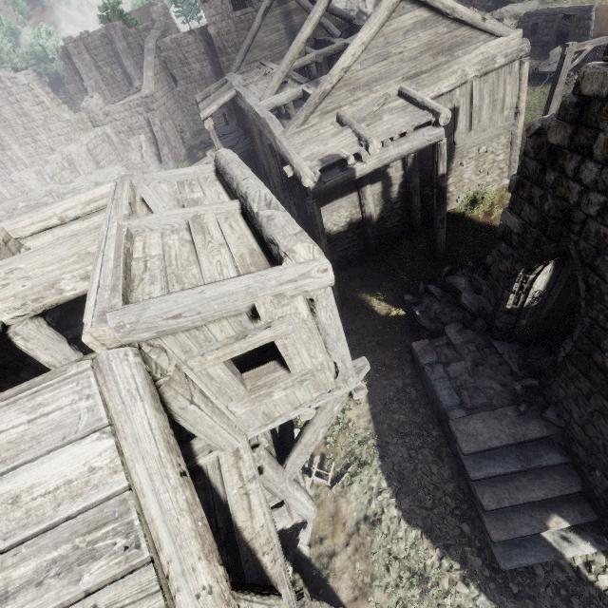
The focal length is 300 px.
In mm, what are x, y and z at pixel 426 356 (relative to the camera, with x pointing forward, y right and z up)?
(9430, 3787, -1635)

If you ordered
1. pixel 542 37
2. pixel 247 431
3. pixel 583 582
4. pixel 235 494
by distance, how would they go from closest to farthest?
pixel 235 494, pixel 247 431, pixel 583 582, pixel 542 37

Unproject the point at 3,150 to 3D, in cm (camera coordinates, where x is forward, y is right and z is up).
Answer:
(2767, -2737, 1397)

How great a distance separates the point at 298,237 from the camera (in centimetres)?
354

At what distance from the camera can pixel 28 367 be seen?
7.79 m

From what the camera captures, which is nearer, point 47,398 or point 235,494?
point 47,398

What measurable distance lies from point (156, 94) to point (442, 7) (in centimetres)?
2424

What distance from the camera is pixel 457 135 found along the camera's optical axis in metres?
11.9

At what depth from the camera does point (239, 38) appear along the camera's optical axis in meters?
24.9

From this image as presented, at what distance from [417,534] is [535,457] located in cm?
347

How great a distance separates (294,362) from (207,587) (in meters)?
2.52

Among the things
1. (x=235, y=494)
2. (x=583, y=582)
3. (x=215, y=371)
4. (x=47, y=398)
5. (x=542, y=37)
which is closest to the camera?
(x=47, y=398)

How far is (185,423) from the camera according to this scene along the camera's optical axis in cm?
394

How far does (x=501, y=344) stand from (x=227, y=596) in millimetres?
9407

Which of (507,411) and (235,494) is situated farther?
(507,411)

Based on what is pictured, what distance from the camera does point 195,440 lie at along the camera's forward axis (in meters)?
4.99

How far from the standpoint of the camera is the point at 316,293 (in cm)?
377

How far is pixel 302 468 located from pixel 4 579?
25.7ft

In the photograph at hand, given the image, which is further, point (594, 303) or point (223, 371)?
point (594, 303)

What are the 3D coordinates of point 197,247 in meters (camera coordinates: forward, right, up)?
(4.12, -1.45, 0.77)

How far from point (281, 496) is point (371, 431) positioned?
3.82 meters

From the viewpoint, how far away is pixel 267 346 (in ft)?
21.0

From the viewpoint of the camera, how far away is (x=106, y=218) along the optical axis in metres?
4.73
